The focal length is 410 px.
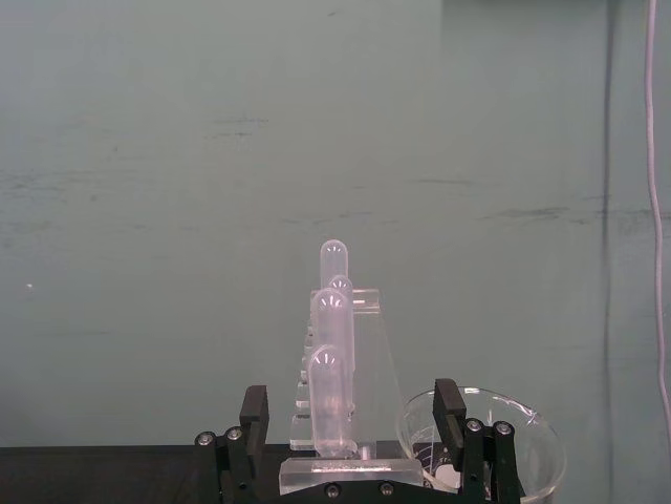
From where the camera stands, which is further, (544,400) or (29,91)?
(544,400)

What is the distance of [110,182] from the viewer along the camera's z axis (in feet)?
1.895

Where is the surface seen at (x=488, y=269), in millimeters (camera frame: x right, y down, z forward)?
(234, 25, 624)

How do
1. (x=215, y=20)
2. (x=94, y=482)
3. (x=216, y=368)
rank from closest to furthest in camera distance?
(x=94, y=482) < (x=215, y=20) < (x=216, y=368)

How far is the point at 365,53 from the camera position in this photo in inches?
20.86

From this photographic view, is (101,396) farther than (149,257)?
Yes

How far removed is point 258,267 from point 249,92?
0.244 meters

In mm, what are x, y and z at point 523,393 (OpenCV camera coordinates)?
(326, 241, 705)

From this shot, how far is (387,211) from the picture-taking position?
0.591 m

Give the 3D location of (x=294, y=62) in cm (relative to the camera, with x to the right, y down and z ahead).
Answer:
(-5.1, -24.6, 53.1)

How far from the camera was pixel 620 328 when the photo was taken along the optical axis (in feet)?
2.200

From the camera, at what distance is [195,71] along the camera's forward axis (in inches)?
20.94

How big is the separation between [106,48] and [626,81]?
684mm

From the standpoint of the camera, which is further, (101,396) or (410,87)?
(101,396)

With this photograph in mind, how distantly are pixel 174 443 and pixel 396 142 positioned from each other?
2.123ft

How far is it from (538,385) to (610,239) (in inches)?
10.61

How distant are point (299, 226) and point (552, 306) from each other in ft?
1.374

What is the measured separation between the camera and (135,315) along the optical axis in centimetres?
64.9

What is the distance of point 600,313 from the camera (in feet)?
2.167

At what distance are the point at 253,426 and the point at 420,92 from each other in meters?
0.510

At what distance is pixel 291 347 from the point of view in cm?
66.7

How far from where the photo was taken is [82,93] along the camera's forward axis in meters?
0.538

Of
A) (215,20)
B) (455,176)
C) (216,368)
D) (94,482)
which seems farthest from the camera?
(216,368)
